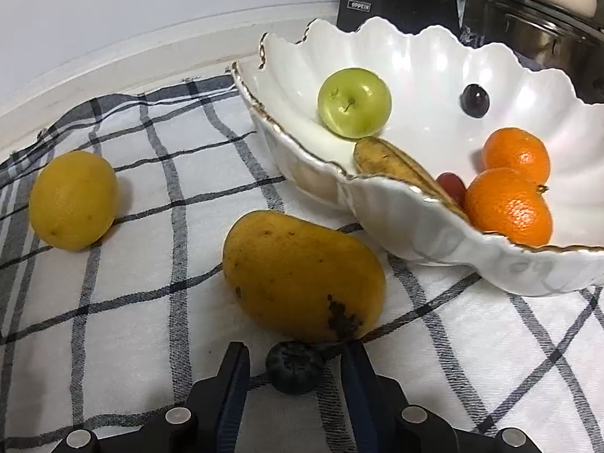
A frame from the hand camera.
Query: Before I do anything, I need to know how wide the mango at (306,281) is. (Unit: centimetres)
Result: Roughly 4.4 cm.
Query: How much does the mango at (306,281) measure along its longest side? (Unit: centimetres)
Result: Roughly 6.5 cm.
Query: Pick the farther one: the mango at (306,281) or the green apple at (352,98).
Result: The green apple.
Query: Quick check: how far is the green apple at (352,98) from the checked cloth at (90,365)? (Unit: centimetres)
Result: Roughly 20.5 cm.
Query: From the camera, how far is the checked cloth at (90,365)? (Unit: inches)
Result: Roughly 5.2 in.
